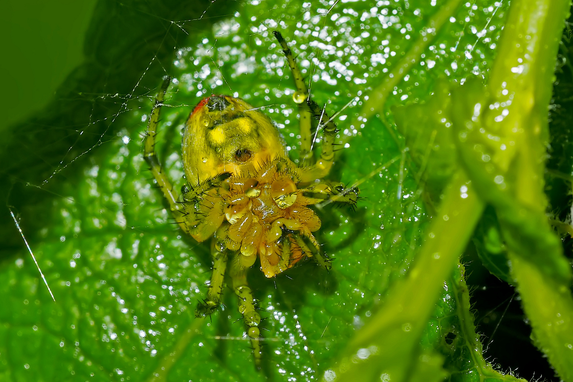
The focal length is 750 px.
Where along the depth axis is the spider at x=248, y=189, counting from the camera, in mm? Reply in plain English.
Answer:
The distance between the lens and the spider at x=248, y=189 is 25 millimeters.
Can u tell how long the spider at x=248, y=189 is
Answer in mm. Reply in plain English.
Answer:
The real-world length of the spider at x=248, y=189 comes to approximately 11 millimeters.
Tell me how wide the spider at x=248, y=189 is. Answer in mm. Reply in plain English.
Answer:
The span of the spider at x=248, y=189 from edge to edge is 6 millimeters.
